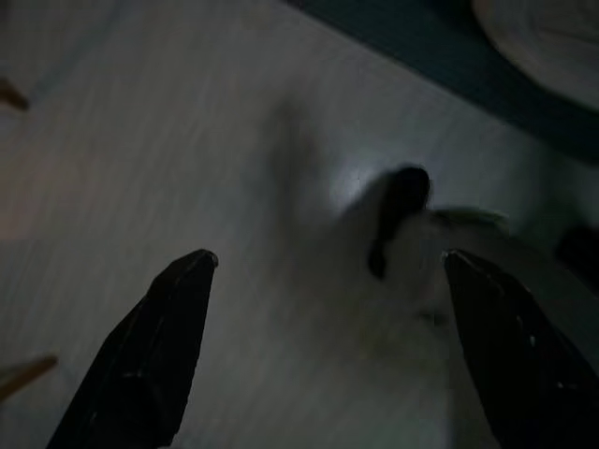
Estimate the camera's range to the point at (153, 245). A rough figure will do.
~68 centimetres
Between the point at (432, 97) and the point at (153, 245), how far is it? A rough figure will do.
~53 centimetres
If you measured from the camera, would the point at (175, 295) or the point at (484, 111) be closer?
the point at (175, 295)
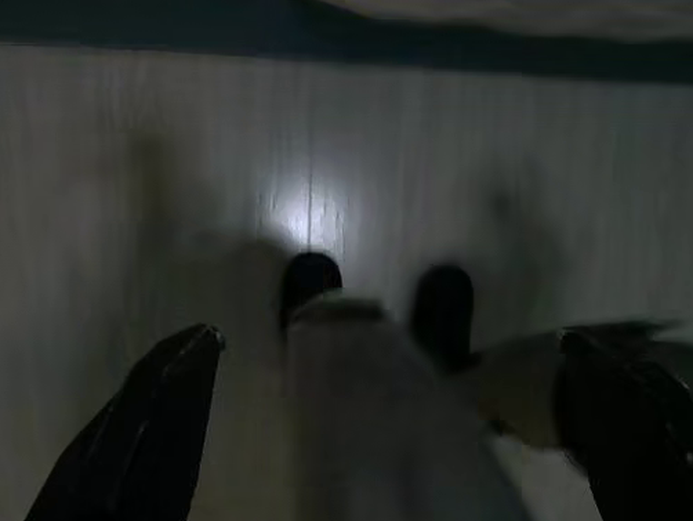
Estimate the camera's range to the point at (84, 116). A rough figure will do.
~56 centimetres
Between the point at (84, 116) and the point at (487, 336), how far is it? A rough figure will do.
~50 centimetres
